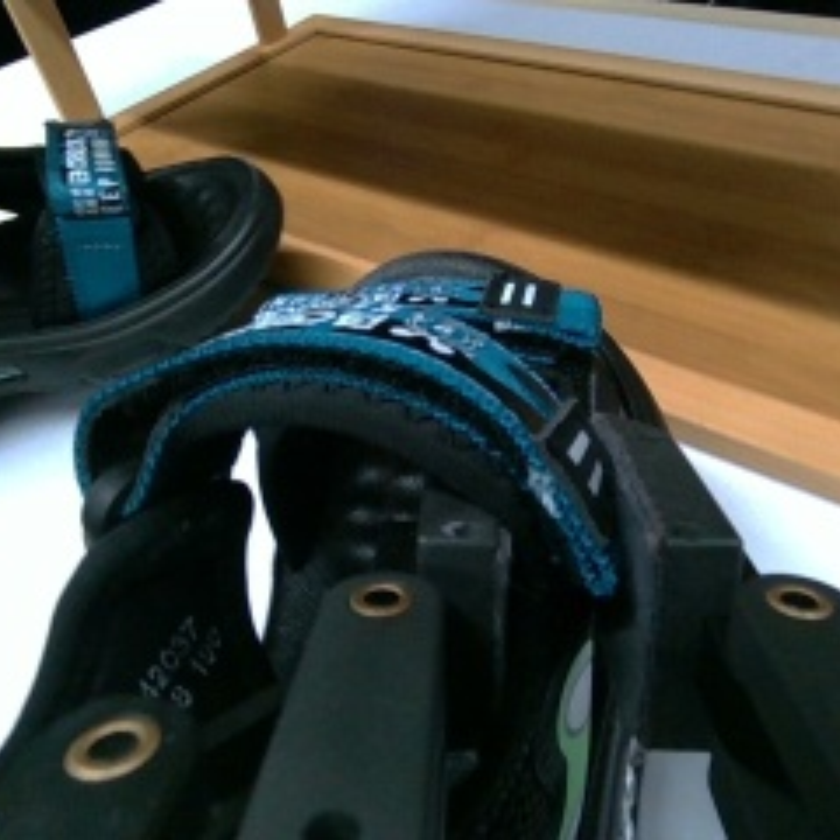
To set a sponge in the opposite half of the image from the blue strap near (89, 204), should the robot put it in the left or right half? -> right
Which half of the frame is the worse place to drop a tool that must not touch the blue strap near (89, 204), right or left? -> left
